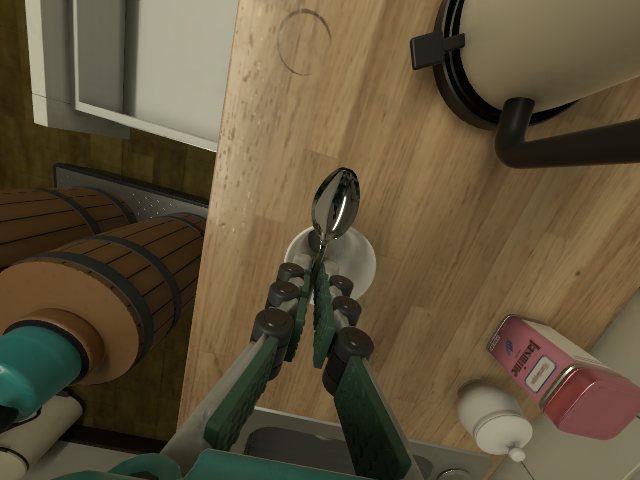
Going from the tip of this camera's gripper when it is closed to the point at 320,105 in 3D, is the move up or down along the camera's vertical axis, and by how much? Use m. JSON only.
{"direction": "up", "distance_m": 0.182}

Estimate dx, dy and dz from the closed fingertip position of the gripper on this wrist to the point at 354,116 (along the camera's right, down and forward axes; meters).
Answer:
(0.045, -0.171, 0.119)

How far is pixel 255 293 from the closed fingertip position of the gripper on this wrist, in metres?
0.215

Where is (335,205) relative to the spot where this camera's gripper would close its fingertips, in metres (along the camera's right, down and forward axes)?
(0.015, -0.050, 0.002)

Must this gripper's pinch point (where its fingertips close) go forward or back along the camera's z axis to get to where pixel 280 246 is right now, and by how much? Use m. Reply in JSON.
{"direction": "forward", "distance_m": 0.167}

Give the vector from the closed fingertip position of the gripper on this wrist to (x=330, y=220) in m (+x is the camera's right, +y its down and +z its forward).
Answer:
(0.012, -0.041, 0.003)

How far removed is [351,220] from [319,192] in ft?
0.088

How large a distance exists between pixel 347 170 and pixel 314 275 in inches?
2.77

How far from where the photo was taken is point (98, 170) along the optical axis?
107.2 cm

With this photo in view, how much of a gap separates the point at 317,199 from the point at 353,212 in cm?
2.4

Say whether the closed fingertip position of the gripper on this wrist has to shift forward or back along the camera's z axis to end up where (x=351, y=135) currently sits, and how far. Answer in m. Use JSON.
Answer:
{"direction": "forward", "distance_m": 0.125}

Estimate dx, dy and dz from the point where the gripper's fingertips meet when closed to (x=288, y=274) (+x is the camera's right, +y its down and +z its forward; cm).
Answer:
(-1.3, -0.9, -2.1)

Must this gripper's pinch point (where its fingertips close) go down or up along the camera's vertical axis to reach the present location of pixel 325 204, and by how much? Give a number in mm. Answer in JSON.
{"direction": "up", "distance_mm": 51}

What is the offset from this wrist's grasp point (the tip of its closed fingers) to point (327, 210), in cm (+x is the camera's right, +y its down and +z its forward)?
(1.0, -4.7, 0.2)

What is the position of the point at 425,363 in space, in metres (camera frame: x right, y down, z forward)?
(0.172, 0.201, 0.374)

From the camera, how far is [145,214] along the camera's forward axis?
1.061 meters

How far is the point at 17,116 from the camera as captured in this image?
108.4 centimetres

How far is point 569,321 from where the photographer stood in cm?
35.0

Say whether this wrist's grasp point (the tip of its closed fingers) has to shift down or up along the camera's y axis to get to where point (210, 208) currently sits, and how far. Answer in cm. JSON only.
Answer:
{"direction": "up", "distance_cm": 6.9}

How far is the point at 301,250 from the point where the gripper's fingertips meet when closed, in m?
0.119
